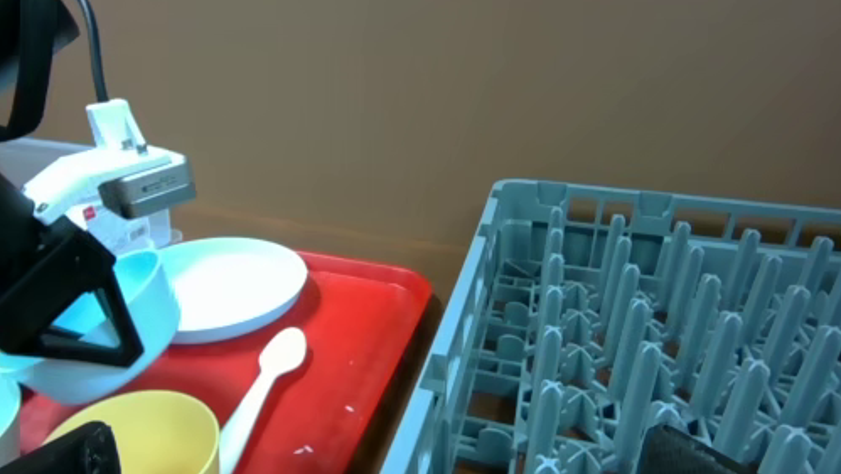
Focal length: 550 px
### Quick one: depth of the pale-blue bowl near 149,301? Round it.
0.33 metres

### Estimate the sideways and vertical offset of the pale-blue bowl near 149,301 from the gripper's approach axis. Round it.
Left: 0.14 metres; down: 0.10 metres

